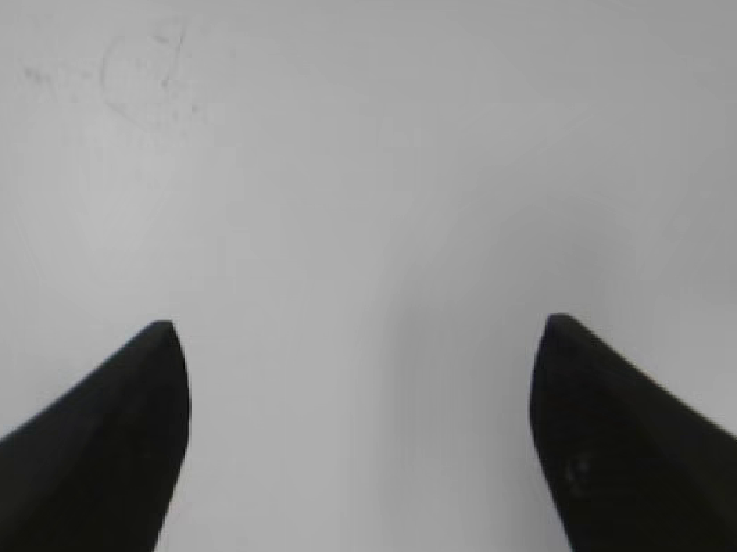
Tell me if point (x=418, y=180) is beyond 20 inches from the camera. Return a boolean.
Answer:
False
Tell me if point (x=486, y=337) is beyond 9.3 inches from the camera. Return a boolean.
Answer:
True
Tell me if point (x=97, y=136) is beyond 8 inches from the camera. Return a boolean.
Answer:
True
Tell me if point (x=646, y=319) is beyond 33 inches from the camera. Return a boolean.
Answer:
False
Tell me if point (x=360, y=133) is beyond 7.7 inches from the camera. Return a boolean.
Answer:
True
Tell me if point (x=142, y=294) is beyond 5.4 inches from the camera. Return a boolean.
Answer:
True
